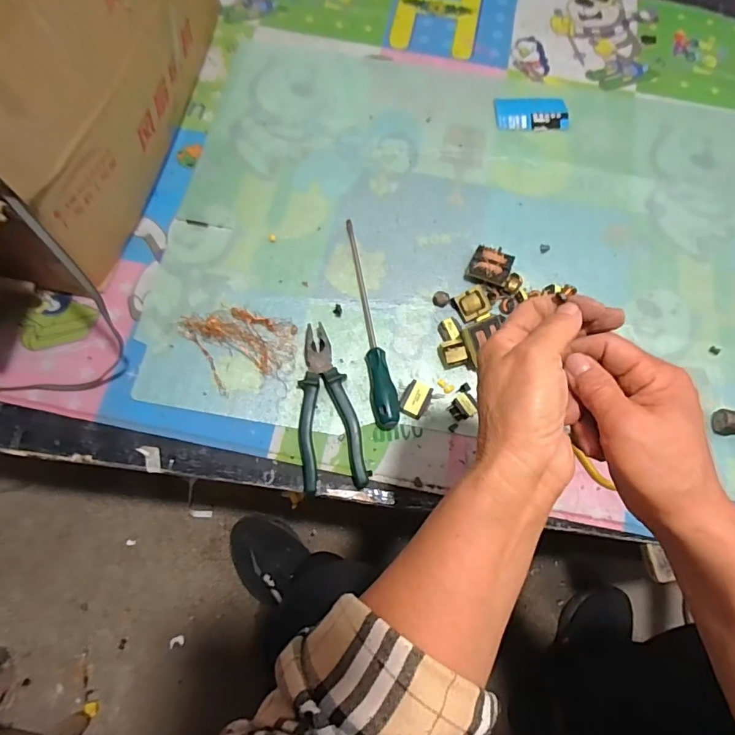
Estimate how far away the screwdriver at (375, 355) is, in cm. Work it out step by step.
Opposite edges: (347, 219), (390, 431)
Real span across the line of sight ≈ 27.0 cm
Span in the image = sqrt((390 - 347)^2 + (431 - 219)^2) = 216 px
Focal length ≈ 460 px
Distance from the camera = focal length * real span / span in the image = 460 * 27.0 / 216 = 57.5 cm
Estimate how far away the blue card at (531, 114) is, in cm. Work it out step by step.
Opposite edges: (494, 114), (569, 114)
Real span across the line of sight ≈ 11.2 cm
Span in the image = 569 - 494 = 75 px
Distance from the camera = focal length * real span / span in the image = 460 * 11.2 / 75 = 68.7 cm
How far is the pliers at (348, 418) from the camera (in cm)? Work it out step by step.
Opposite edges: (308, 324), (362, 489)
Real span across the line of sight ≈ 20.4 cm
Span in the image = sqrt((362 - 308)^2 + (489 - 324)^2) = 174 px
Distance from the camera = focal length * real span / span in the image = 460 * 20.4 / 174 = 53.9 cm
